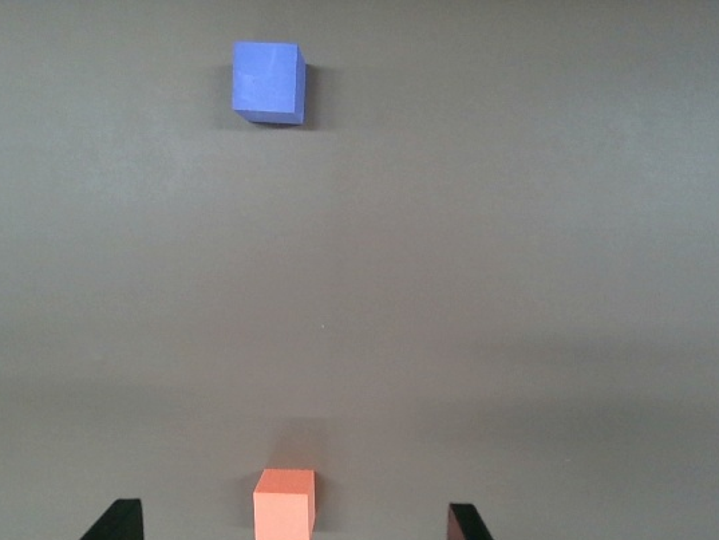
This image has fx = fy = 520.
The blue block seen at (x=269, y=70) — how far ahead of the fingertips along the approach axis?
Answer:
34.4 cm.
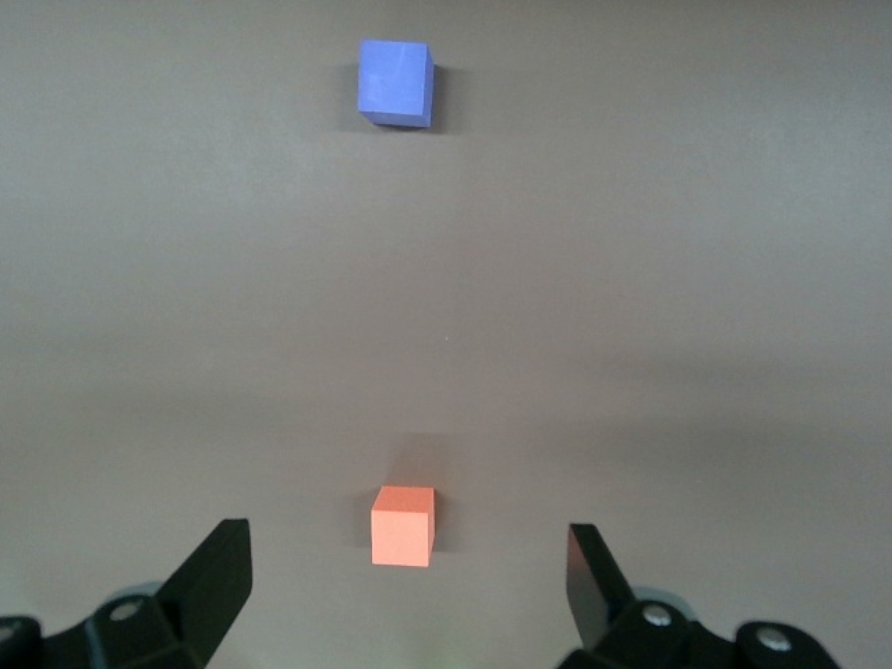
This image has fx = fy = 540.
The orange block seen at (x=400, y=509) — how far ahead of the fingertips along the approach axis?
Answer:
39.4 cm.
